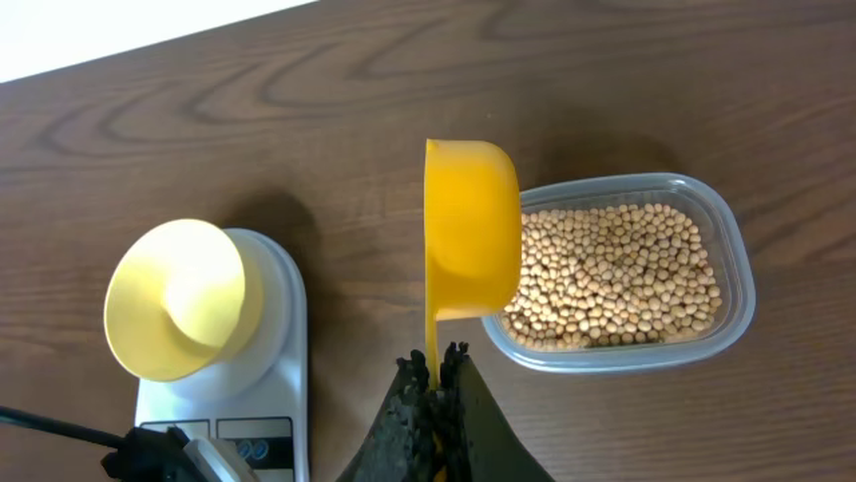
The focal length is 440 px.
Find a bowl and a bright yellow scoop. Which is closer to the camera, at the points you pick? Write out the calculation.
Bowl: pixel (666, 188), depth ≈ 27.8 cm
Bright yellow scoop: pixel (483, 268), depth ≈ 10.2 cm
Depths: 10.2 < 27.8
Answer: bright yellow scoop
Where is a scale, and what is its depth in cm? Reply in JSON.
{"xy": [238, 402], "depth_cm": 34.8}
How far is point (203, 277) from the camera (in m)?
0.359
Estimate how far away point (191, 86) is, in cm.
48.2
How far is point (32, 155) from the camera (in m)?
0.507
